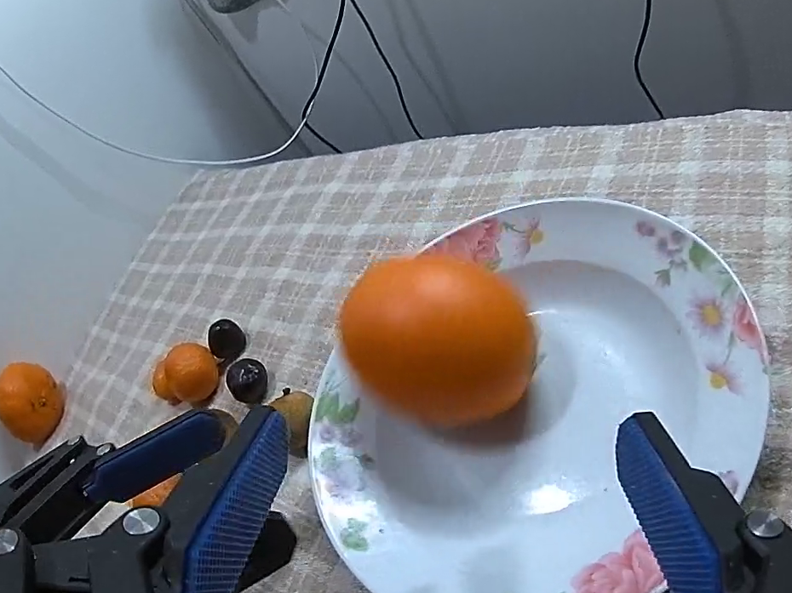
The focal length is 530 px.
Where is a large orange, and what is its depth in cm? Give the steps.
Pixel: (436, 335)
Edge pixels: (344, 352), (532, 329)
Size in the image = sqrt((532 - 344)^2 + (352 - 329)^2) = 189 px
Real size ≈ 6.8 cm
Distance from the camera = focal length * real size / size in the image = 530 * 6.8 / 189 = 19.1 cm
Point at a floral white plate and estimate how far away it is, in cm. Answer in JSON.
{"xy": [493, 531], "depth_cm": 17.9}
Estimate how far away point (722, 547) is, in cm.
6.6
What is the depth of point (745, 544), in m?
0.066
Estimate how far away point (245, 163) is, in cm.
61.5
